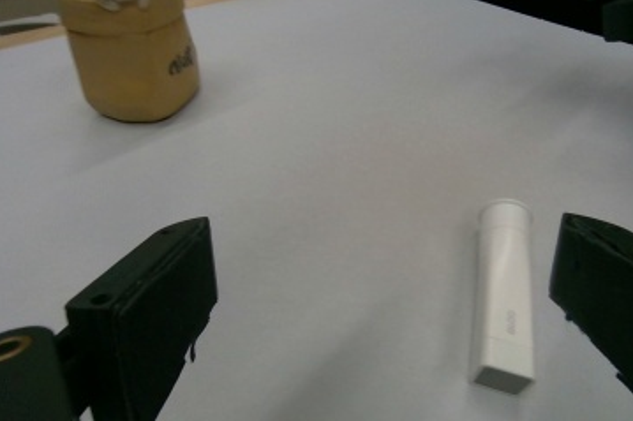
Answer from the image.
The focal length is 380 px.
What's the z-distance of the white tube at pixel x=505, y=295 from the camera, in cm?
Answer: 15.8
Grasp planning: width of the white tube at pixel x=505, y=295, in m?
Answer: 0.022
